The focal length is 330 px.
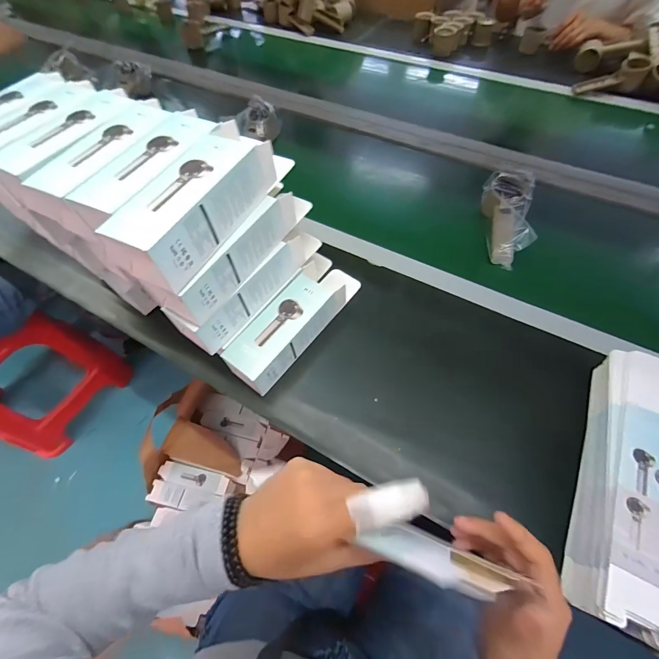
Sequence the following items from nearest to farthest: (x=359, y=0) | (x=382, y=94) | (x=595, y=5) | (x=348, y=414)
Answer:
(x=348, y=414), (x=595, y=5), (x=359, y=0), (x=382, y=94)

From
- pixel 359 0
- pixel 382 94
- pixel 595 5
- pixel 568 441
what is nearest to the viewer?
pixel 568 441

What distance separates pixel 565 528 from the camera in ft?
1.215

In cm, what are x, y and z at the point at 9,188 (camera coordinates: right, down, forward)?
(-35.1, -15.5, 36.8)

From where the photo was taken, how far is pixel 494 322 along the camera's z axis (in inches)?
20.19

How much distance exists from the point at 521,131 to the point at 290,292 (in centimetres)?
116.0

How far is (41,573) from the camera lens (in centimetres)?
26.3

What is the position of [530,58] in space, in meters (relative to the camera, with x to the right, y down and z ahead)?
(0.609, -0.818, 1.013)

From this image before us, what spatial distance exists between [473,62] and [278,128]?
71.8 centimetres

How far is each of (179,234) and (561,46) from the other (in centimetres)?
123.0

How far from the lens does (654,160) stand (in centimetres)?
88.4

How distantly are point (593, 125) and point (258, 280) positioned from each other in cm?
113.5

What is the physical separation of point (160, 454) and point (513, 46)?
1724 mm

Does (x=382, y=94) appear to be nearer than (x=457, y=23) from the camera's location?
No

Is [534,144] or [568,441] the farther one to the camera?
[534,144]

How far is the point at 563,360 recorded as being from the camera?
450mm

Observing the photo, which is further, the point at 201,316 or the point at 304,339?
the point at 304,339

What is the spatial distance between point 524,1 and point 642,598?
131.1 cm

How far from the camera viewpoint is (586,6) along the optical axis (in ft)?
3.239

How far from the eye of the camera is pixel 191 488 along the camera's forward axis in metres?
1.010

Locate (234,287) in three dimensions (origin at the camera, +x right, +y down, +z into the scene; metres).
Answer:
(-0.111, -0.049, 0.393)

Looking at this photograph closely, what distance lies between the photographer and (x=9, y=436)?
966 millimetres

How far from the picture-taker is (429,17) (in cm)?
101.8
